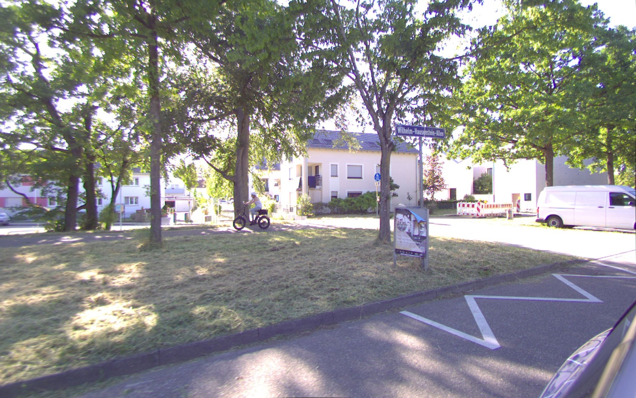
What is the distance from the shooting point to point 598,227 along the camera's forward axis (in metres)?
16.0

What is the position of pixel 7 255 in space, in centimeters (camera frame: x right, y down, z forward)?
(-724, 136, 778)

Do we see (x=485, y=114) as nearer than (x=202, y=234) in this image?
No

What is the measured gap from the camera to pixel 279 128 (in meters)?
20.4

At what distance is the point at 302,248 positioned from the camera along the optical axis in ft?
27.0

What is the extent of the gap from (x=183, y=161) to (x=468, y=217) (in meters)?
21.3

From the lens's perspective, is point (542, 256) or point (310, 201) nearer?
point (542, 256)

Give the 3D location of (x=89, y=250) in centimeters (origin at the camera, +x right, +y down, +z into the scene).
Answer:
(-587, 138, 861)

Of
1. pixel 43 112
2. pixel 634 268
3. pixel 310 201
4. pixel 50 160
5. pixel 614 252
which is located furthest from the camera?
pixel 310 201

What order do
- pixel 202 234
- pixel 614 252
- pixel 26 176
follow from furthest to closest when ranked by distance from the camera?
pixel 26 176 > pixel 202 234 > pixel 614 252

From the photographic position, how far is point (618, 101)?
20.6 metres

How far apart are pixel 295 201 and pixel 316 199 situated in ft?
10.3

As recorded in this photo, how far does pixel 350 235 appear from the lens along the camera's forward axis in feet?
35.4

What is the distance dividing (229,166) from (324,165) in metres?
15.0

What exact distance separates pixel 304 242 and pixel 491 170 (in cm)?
5928

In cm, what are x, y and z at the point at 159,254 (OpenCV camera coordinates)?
(-347, 130, 742)

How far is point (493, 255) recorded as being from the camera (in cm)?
753

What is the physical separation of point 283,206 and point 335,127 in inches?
881

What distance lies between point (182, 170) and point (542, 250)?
2420 cm

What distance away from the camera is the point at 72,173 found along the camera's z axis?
1782cm

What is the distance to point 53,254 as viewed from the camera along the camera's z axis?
25.8 ft

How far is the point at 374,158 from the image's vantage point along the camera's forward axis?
3773 centimetres

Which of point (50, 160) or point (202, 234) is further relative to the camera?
point (50, 160)
